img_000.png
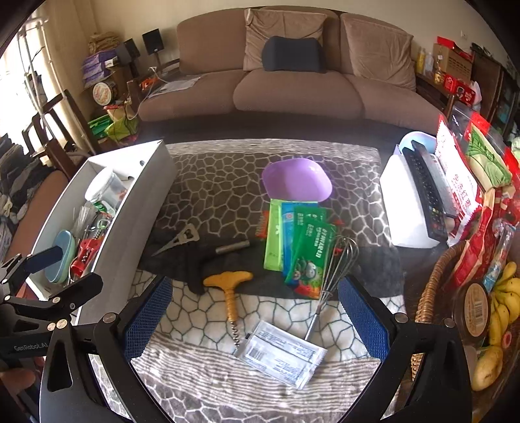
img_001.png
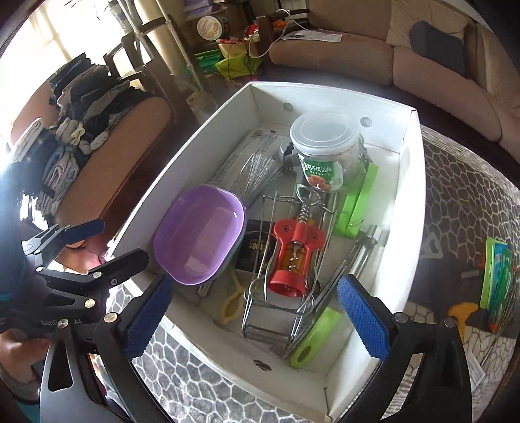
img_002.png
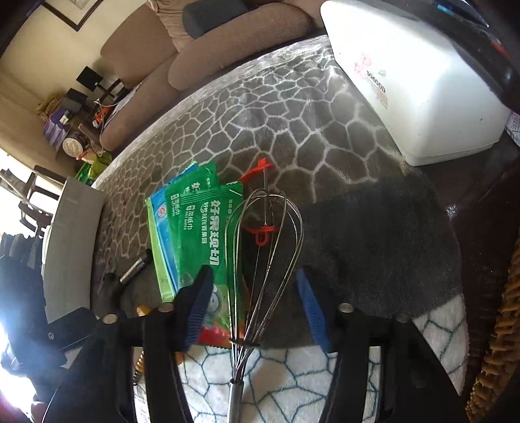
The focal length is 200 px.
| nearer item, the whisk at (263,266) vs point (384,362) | Point (384,362) |
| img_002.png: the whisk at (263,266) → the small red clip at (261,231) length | 25 millimeters |
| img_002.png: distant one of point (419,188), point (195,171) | Point (195,171) |
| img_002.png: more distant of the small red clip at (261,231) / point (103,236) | Point (103,236) |
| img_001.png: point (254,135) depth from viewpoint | 357 millimeters |
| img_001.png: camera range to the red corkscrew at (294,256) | 208 millimeters |
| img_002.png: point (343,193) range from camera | 129 millimeters |
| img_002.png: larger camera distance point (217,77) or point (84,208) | Point (217,77) |
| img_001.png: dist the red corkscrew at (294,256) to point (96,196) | 740 millimeters |
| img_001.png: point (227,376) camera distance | 122 millimeters |
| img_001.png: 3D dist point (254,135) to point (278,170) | 110 millimeters |
